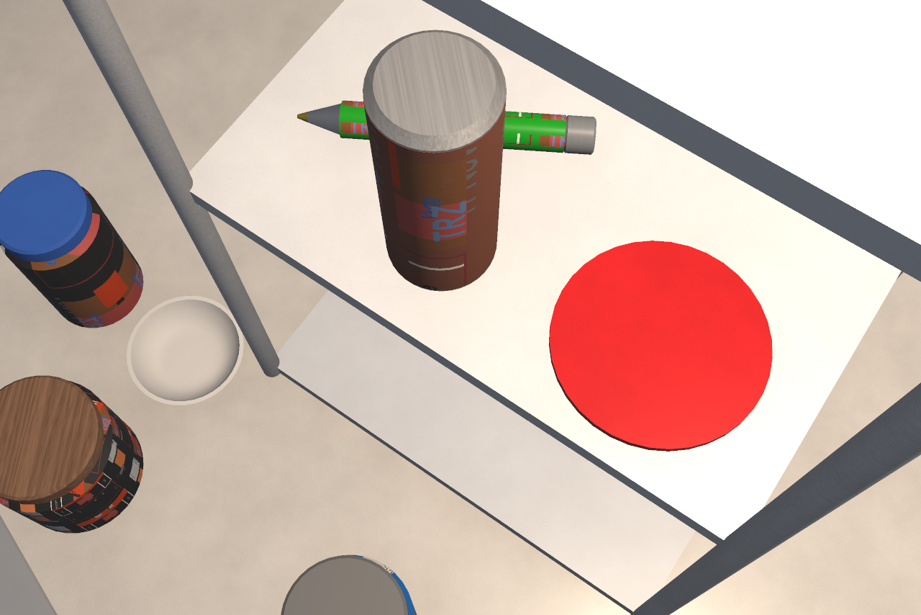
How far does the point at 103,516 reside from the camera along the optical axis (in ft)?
2.331

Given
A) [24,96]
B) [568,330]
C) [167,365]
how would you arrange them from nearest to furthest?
[568,330]
[167,365]
[24,96]

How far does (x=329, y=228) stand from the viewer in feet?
1.675

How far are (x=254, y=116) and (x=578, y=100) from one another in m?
0.166

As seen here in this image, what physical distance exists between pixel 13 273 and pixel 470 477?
1.265ft

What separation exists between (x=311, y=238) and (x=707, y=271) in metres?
0.190

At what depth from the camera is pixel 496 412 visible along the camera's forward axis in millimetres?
748

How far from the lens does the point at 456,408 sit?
0.749 meters

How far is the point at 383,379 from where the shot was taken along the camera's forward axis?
2.486ft

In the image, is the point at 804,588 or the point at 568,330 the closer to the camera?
the point at 568,330

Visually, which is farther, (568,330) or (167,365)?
(167,365)

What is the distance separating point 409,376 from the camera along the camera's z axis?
2.490 ft

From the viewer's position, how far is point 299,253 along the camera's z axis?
50.5 centimetres

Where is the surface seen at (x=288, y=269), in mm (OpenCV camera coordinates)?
(-132, -29, 805)

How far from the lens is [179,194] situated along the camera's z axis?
51.6cm

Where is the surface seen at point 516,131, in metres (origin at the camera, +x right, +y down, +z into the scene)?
(0.028, -0.086, 0.511)

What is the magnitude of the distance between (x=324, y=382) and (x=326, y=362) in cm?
1.5
